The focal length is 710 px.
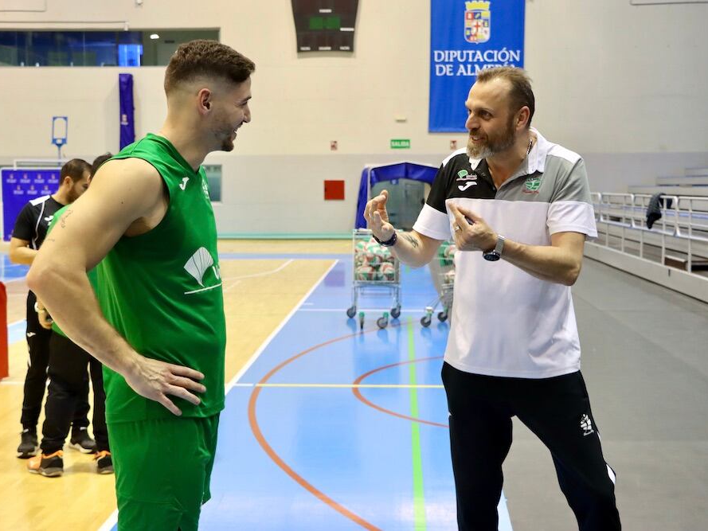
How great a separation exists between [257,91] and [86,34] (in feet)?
18.4

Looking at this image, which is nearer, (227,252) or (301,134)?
(227,252)

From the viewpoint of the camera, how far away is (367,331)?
8.58 m

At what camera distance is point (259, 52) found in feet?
68.8

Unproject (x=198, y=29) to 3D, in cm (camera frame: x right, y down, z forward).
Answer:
(-464, -706, 2112)

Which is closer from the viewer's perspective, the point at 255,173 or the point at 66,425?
the point at 66,425

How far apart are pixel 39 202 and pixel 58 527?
223 cm

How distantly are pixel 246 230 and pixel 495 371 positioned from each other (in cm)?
1989

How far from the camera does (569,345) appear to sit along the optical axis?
244 cm

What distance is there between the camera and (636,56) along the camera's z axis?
20384 millimetres

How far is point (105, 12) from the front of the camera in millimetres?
21014

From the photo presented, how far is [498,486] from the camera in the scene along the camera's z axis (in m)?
2.56

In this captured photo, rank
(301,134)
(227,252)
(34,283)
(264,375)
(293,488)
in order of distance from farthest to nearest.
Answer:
(301,134)
(227,252)
(264,375)
(293,488)
(34,283)

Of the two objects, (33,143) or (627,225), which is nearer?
(627,225)

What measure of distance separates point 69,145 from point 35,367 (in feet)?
60.4

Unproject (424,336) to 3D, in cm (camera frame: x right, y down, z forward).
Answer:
(83, 83, 830)

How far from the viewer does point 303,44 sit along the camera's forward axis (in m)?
20.8

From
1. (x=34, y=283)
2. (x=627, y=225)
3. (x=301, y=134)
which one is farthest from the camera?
(x=301, y=134)

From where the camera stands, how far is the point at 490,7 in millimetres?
20544

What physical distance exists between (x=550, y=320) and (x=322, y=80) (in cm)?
1944

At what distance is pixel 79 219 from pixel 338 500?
106 inches

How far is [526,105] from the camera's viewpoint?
8.02 ft

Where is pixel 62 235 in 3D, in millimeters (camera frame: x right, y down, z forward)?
(-690, -72, 1668)
